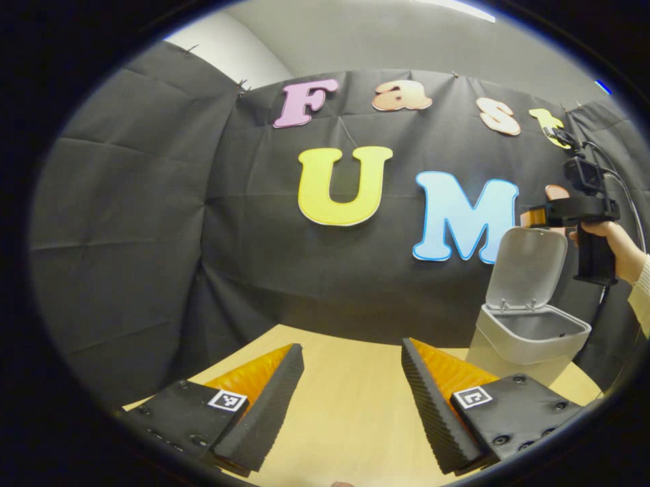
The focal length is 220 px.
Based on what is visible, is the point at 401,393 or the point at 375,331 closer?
the point at 401,393

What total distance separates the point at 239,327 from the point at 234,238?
1.501ft

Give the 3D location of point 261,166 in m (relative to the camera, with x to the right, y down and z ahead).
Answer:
(-0.286, -0.383, 0.867)

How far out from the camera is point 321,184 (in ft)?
2.530

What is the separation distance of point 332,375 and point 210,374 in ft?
1.206

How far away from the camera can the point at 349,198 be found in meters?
0.753

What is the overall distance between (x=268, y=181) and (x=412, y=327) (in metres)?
0.862

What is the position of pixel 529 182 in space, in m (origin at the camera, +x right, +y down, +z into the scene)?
(0.818, -0.303, 0.554)

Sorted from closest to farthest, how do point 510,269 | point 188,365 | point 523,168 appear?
point 510,269 < point 523,168 < point 188,365

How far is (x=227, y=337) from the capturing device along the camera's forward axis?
2.971 ft

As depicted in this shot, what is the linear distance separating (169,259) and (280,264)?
558mm

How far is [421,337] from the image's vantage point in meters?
0.678

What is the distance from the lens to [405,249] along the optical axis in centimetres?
69.6

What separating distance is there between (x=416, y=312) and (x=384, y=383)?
0.314 meters

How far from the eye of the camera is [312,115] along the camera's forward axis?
2.679ft

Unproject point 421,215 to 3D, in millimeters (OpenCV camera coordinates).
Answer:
(328, -113, 685)

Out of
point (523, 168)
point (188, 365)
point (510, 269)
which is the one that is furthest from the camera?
point (188, 365)

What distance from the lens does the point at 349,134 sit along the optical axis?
0.765 m

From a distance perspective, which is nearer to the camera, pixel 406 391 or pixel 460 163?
pixel 406 391

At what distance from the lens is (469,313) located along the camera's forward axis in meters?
0.628

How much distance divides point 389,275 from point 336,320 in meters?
0.277

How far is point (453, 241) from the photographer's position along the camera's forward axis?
646 millimetres

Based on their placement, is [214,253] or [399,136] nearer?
[399,136]
